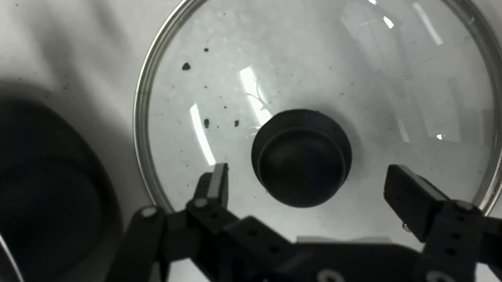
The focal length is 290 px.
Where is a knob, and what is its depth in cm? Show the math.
Pixel: (302, 161)
Opposite edges: (268, 120), (335, 193)
Size in the image = sqrt((335 - 268)^2 + (193 - 120)^2) = 99 px
True size ≈ 5.9 cm
Distance from the camera = focal length * true size / size in the image = 290 * 5.9 / 99 = 17.3 cm
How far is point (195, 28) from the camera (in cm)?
20.2
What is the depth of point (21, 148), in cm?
17.6
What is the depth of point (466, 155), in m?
0.189
